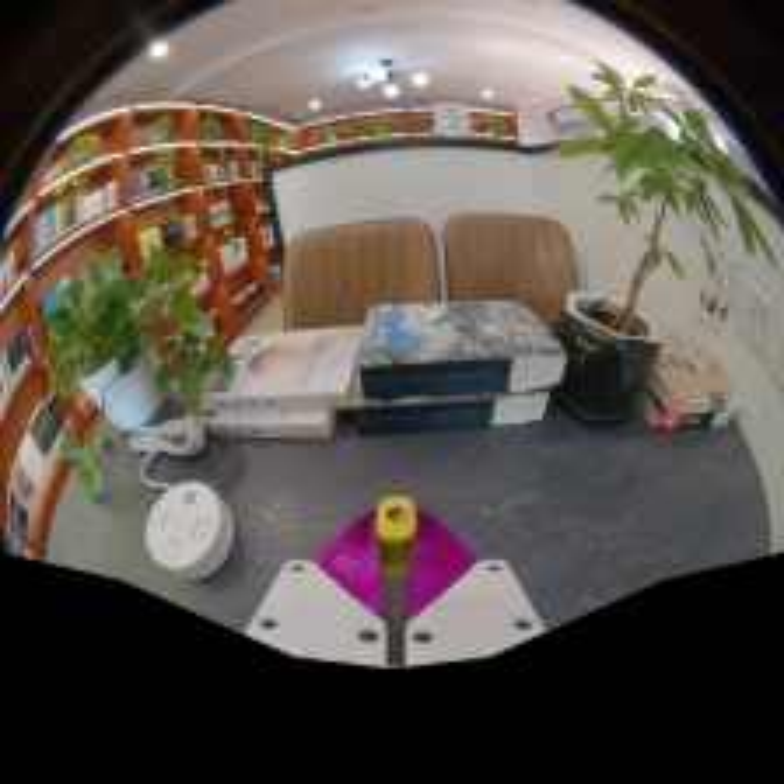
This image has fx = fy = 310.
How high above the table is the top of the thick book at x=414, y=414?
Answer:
Its top is 4cm up.
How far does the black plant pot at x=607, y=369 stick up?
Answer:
Its top is 11cm up.
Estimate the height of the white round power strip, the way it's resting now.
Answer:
Its top is 3cm up.
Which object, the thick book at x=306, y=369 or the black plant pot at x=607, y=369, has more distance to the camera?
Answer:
The thick book.
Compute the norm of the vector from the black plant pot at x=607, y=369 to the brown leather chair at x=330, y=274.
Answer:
Around 68cm.
